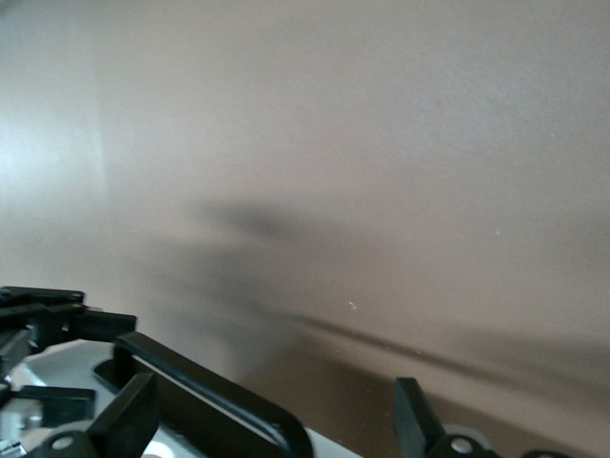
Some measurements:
**I want to know how far the spot at pixel (154, 423) is from the camera. In centimeters, please. Digits only.**
14.7

**I want to know how far the handle at (211, 387) is from the camera. In centimeters, please. Digits only.**
20.2

**I want to know how far the spot at pixel (559, 299) is from the camera. In centimeters, please. Digits only.**
22.7

**I want to know how far the spot at pixel (415, 302) is from the camera. In centimeters, please. Digits only.**
28.6

**I want to know how far the spot at pixel (167, 370) is from the camera. In centimeters, please. Digits only.**
22.5

**I want to know how far the spot at pixel (178, 270) is from the camera. In centimeters, please. Digits only.**
48.5

**For this image, determine the depth of the spot at pixel (243, 16). In centimeters, please. Digits only.**
35.1

**Is the spot at pixel (138, 140) less than 40 cm away from where the picture was taken? Answer yes or no.**
no

